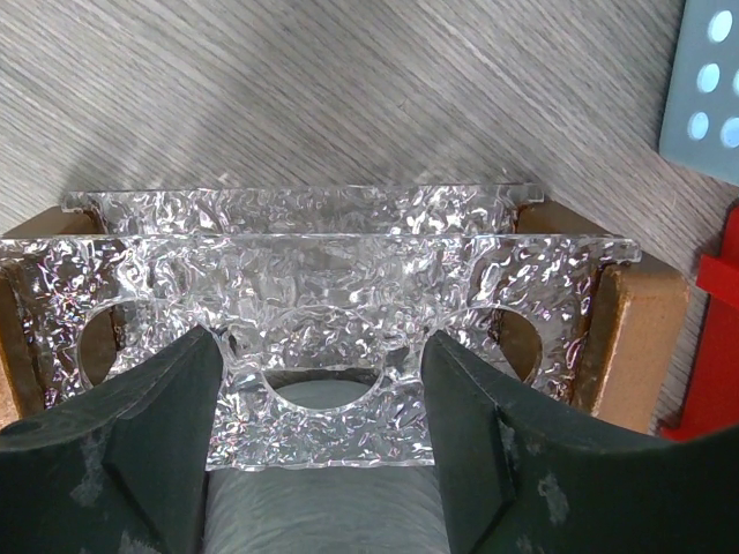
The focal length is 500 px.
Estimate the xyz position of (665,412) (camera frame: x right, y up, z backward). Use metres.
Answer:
(0.143, -0.066, -0.252)

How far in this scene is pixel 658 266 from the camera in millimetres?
135

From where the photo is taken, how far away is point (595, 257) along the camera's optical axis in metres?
0.134

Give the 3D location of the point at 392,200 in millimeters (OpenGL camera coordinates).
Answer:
(8, 29, -188)

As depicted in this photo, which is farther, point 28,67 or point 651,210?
point 651,210

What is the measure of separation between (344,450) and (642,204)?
6.00 inches

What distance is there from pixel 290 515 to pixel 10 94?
16.9 cm

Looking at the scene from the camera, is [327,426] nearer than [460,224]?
Yes

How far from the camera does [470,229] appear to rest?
0.197 m

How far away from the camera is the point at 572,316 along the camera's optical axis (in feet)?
0.458

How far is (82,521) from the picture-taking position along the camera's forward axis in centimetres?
6.1

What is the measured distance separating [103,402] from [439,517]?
129 mm

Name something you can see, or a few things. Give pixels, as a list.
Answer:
- clear acrylic rack (299, 278)

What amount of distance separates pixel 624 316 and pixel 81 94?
0.182 meters

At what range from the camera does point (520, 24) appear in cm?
17.4

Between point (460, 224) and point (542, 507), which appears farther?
point (460, 224)

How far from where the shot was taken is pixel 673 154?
0.610ft

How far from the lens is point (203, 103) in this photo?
170mm
